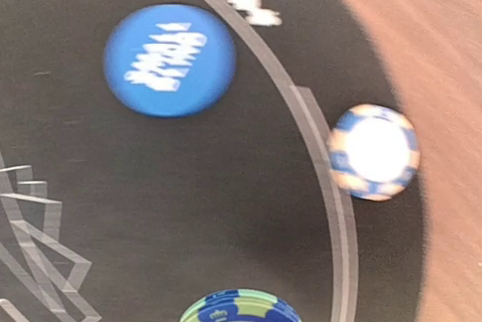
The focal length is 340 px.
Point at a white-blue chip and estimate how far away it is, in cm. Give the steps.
Location: (374, 153)
Endpoints: (373, 104), (373, 200)
Span in the image = 200 - 104 = 96 px
Physical span ~ 4.3 cm
Depth = focal length * physical span / span in the image = 340 * 4.3 / 96 = 15.2 cm
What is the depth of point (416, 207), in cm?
15.3
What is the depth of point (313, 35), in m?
0.144
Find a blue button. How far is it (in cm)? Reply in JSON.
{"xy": [170, 60], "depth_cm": 13.2}
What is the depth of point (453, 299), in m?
0.162
